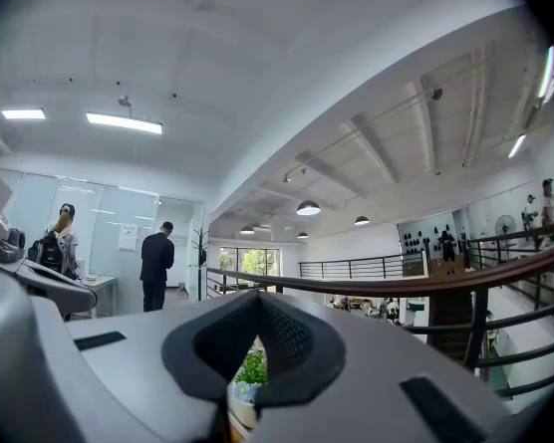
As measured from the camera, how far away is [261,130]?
1.83 metres

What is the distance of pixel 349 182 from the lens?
5069 mm

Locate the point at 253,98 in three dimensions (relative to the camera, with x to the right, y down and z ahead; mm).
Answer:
(-346, -2069, 2074)

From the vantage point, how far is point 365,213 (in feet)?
19.99

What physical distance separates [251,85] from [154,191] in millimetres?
2680

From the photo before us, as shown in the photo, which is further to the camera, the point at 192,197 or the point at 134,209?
the point at 192,197

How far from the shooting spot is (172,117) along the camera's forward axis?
2.17 m

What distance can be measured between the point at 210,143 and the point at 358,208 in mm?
6134

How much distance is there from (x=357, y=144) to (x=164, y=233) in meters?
4.57

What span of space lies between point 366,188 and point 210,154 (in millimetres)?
5614

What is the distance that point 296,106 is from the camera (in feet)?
4.26

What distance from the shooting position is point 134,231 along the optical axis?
206.6 cm

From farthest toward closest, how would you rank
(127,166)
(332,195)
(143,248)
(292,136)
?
(332,195) → (127,166) → (143,248) → (292,136)

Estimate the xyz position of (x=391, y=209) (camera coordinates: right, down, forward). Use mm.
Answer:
(4585, -457, 5371)

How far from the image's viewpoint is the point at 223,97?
6.721ft

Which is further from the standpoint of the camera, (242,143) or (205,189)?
(205,189)

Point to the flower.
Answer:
(250, 369)

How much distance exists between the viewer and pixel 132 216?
2.08 metres
